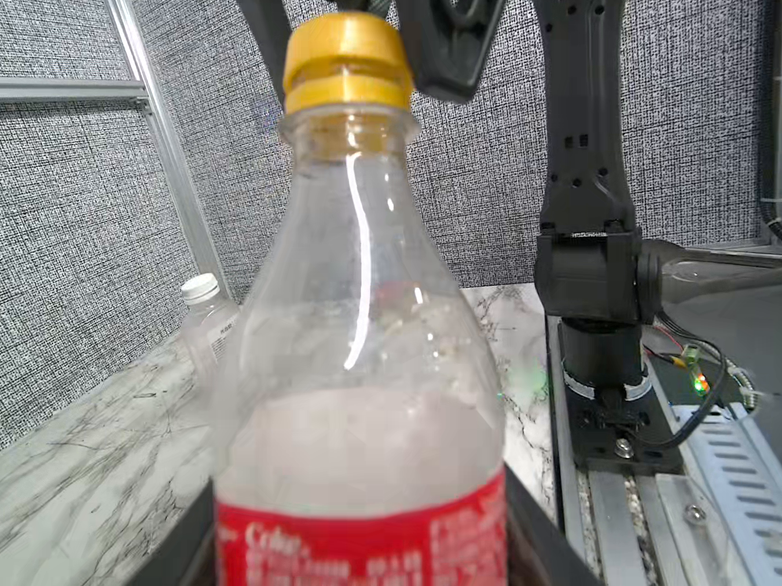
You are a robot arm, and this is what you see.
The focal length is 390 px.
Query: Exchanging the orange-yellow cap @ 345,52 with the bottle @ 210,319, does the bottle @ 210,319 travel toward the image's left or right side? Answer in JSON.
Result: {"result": "right"}
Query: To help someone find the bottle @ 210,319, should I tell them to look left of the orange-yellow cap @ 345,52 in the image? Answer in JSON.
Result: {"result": "yes"}
